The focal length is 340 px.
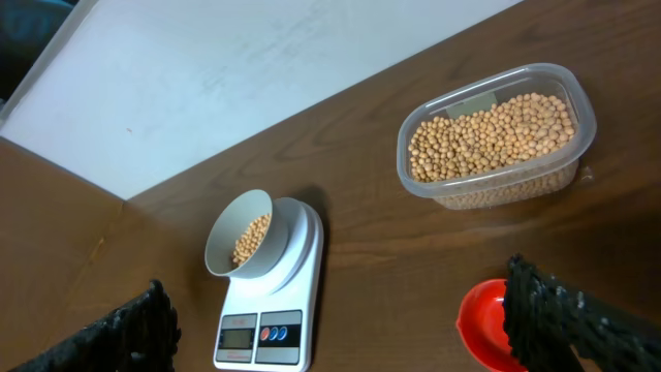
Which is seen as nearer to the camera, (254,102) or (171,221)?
(254,102)

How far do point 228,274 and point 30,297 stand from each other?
2.663ft

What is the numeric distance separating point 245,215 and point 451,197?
0.927 feet

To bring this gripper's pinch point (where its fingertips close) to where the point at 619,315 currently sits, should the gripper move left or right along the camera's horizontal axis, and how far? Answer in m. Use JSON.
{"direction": "right", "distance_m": 0.056}

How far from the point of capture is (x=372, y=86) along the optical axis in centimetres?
57.4

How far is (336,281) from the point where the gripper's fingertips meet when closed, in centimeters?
31.1

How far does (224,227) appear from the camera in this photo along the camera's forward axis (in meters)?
0.47

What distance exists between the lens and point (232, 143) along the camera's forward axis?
2.558 feet

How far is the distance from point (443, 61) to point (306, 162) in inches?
10.41

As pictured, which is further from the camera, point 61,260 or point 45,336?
point 61,260

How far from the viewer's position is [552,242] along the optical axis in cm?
28.1

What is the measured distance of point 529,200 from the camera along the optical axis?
0.31 metres

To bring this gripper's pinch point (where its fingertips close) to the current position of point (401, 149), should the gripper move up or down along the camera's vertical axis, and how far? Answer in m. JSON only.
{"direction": "up", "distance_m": 0.071}

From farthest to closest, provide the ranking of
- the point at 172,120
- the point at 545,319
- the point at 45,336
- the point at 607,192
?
1. the point at 45,336
2. the point at 172,120
3. the point at 607,192
4. the point at 545,319

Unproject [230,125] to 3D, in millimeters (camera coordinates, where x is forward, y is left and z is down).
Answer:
(733, 211, -129)

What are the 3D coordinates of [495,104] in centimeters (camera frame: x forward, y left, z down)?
(32.8, -16.5, -7.9)

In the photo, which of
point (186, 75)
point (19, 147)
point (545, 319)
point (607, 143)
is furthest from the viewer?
point (19, 147)

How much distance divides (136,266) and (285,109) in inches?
19.23

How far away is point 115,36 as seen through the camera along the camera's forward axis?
591 millimetres

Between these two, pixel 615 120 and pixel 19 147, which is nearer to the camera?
pixel 615 120

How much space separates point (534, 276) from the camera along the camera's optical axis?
0.08 meters

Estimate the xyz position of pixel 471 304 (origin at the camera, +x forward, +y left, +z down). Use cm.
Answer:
(26.8, -11.6, 9.6)

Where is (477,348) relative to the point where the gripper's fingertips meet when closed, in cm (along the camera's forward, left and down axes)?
(16.0, -11.5, 9.1)

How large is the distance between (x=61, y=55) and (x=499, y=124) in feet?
2.54

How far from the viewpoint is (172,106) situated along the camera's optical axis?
0.71m

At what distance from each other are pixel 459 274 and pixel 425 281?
0.03m

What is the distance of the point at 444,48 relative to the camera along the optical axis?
20.10 inches
